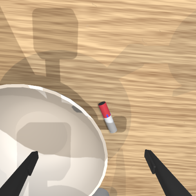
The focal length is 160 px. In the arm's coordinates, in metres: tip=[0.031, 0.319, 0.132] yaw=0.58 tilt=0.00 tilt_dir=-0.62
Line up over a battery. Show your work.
Battery: pixel (107, 117)
Where the gripper would land: (91, 128)
Offset right in the image ≈ 0.022 m
Offset up in the image ≈ 0.004 m
Image right, in the arm's axes = (cos(yaw), sin(yaw)) = (cos(0.58), sin(0.58)) = (0.836, 0.548)
Image up, in the arm's axes = (-sin(yaw), cos(yaw)) = (-0.548, 0.836)
Move = offset right × image right + offset up × image up = 0.022 × (0.836, 0.548) + 0.004 × (-0.548, 0.836) = (0.016, 0.015) m
New position = tip + move = (0.031, 0.319) + (0.016, 0.015) = (0.047, 0.334) m
Distance to move = √(0.016² + 0.015²) = 0.022 m
Already lined up (within 0.02 m)? 0.022 ≥ 0.02, so no
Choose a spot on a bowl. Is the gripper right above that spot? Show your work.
Bowl: pixel (24, 130)
Where the gripper would land: (91, 128)
Offset right in the image ≈ -0.090 m
Offset up in the image ≈ -0.019 m
Image right, in the arm's axes = (cos(yaw), sin(yaw)) = (cos(0.58), sin(0.58)) = (0.836, 0.548)
Image up, in the arm's axes = (-sin(yaw), cos(yaw)) = (-0.548, 0.836)
Move = offset right × image right + offset up × image up = -0.090 × (0.836, 0.548) + (-0.019) × (-0.548, 0.836) = (-0.065, -0.065) m
New position = tip + move = (0.031, 0.319) + (-0.065, -0.065) = (-0.034, 0.254) m
Distance to move = √((-0.065)² + (-0.065)²) = 0.092 m
Lined up (within 0.02 m)? 0.092 ≥ 0.02, so no
